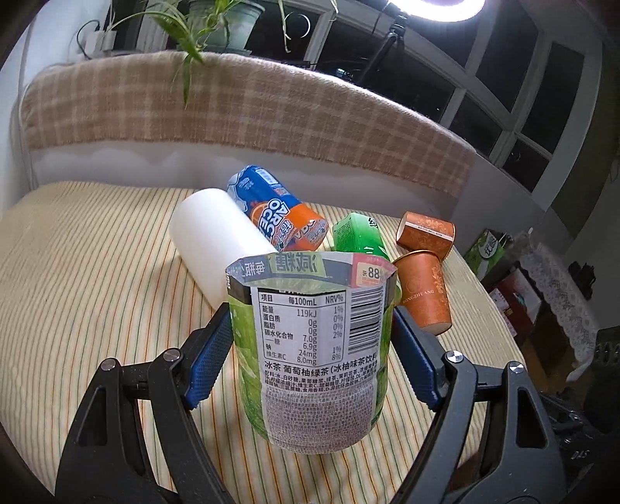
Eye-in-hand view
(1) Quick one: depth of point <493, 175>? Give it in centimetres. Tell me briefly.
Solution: Depth: 48.3cm.
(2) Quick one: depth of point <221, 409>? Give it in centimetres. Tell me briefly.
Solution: Depth: 13.6cm.
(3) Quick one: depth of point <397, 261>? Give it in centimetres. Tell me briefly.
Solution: Depth: 25.8cm.
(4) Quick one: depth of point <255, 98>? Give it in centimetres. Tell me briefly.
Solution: Depth: 27.4cm.
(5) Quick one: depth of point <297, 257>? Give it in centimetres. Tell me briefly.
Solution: Depth: 9.5cm.
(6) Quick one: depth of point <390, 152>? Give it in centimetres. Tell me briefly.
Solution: Depth: 38.4cm.
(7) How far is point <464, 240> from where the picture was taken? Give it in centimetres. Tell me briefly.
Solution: About 66.6cm from the camera.
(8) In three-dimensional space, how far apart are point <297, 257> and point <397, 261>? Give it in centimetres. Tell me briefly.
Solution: Estimated: 19.3cm.
